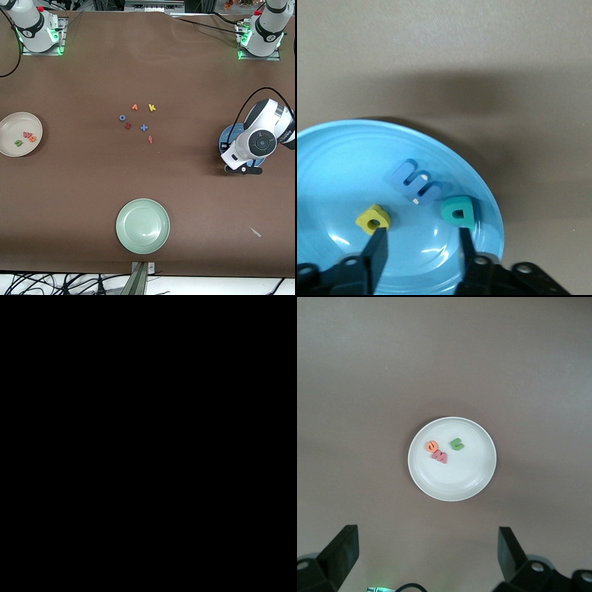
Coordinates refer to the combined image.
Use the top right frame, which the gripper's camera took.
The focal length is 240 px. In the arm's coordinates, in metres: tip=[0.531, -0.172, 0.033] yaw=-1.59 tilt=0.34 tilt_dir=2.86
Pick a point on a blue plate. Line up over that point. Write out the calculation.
Blue plate: at (299, 159)
Spot straight below the gripper: (427, 209)
Gap right in the picture ≈ -0.095 m
Gap up in the picture ≈ 0.047 m
Picture right, in the arm's axes = (cos(yaw), sin(yaw)) = (cos(-1.59), sin(-1.59)) = (-0.019, -1.000)
Picture up, in the arm's axes = (-sin(yaw), cos(yaw)) = (1.000, -0.019)
Move = gap right × picture right + gap up × picture up = -0.095 × (-0.019, -1.000) + 0.047 × (1.000, -0.019) = (0.049, 0.094) m
New position = tip + move = (0.531, -0.172) + (0.049, 0.094) = (0.580, -0.078) m
Length of the move = √(0.049² + 0.094²) = 0.106 m
Already lined up (within 0.02 m)? 0.106 ≥ 0.02, so no
